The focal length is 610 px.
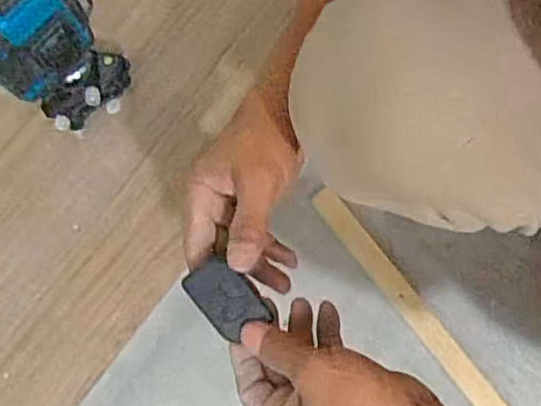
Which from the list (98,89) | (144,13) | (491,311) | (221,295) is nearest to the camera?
(221,295)

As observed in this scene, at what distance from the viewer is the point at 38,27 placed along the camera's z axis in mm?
578

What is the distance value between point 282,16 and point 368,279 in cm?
34.4

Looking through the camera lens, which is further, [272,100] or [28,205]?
[28,205]

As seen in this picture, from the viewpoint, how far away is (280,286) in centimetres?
44.2

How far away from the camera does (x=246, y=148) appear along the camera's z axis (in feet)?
1.327

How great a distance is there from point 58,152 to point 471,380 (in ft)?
1.717

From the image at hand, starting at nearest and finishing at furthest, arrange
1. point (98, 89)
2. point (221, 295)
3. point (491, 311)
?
point (221, 295) → point (491, 311) → point (98, 89)

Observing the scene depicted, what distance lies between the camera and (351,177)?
361 mm

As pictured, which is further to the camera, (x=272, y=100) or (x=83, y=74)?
(x=83, y=74)

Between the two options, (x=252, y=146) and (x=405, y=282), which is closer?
(x=252, y=146)

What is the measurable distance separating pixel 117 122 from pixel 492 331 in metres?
0.481

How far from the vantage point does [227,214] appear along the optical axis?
17.18 inches

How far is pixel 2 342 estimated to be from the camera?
683mm

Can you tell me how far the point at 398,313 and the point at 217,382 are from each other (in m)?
0.204

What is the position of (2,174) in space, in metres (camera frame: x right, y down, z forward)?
(-0.307, -0.032, 0.732)

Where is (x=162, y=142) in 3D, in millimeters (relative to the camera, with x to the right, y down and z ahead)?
(-124, -70, 728)

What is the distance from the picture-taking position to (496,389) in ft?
1.964

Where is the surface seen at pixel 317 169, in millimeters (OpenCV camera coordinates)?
(29, -20, 362)

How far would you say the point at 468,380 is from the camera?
1.984 feet

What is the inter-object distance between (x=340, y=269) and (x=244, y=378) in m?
0.262

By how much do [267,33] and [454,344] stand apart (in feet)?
1.391

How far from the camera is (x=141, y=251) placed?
27.63 inches
